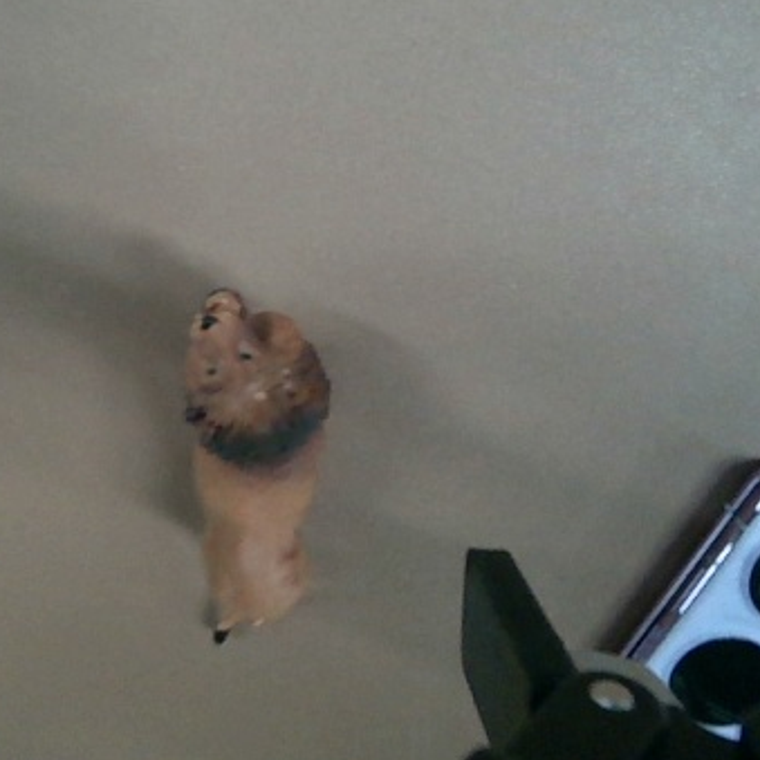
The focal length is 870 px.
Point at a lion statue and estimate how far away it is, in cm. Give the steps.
Position in the image: (256, 485)
Edge pixels: (193, 466), (319, 466)
Apparent span = 319 - 193 = 126 px
Physical span: about 2.9 cm
Distance = focal length * physical span / apparent span = 870 * 2.9 / 126 = 20.0 cm
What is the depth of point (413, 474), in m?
0.254
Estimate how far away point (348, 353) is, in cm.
24.7
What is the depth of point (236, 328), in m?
0.182
